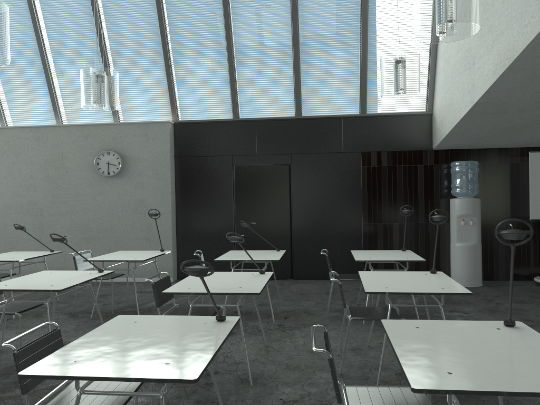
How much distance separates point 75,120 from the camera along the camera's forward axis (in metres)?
7.69

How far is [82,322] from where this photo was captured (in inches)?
198

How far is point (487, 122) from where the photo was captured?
5.73 m

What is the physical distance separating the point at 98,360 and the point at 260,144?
5679 millimetres

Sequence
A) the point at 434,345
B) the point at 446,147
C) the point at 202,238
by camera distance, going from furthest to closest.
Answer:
the point at 202,238, the point at 446,147, the point at 434,345

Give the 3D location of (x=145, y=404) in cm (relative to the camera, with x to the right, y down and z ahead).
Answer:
(-80, 130, 302)

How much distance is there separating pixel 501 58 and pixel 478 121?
146cm

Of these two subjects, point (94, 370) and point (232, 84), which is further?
point (232, 84)

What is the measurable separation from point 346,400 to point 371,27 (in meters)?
5.97

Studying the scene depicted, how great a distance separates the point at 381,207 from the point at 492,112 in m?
2.26

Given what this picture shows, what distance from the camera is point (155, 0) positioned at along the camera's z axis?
6975mm

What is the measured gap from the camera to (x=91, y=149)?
7.47 meters

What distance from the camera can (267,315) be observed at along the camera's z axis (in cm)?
518

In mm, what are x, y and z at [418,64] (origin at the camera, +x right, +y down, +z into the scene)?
(1365, -1273, 4300)

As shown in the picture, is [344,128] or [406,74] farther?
[344,128]

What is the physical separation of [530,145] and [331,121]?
9.48 ft

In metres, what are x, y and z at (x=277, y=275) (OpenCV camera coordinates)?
(0.12, 1.15, 7.37)

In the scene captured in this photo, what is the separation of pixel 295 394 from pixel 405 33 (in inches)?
217

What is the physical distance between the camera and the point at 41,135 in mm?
7566

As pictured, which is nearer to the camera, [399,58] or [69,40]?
[399,58]

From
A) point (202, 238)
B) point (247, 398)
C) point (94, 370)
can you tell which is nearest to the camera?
point (94, 370)

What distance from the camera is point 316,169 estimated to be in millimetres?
7270

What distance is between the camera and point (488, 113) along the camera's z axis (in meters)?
5.43
